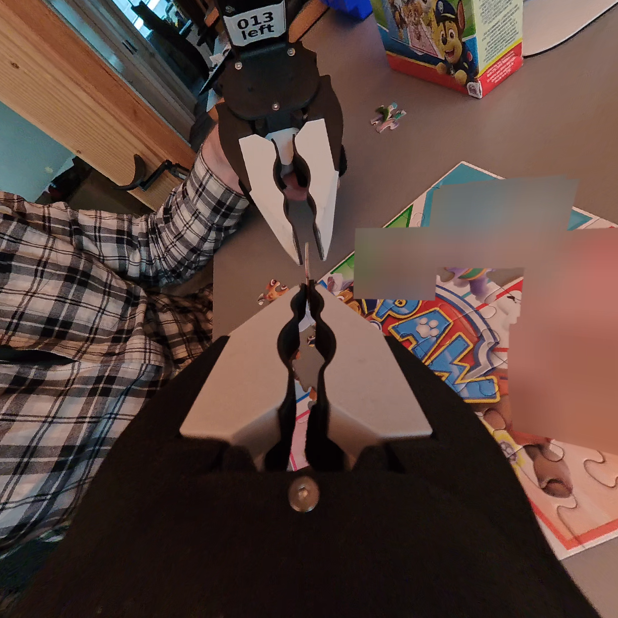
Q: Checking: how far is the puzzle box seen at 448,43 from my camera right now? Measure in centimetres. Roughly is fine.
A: 25 cm
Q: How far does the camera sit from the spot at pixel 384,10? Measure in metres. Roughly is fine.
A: 0.30 m
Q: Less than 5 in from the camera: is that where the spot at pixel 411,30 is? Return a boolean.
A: false
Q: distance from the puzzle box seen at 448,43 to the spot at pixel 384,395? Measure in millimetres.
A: 338 mm
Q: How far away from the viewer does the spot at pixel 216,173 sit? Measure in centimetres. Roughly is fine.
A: 33 cm
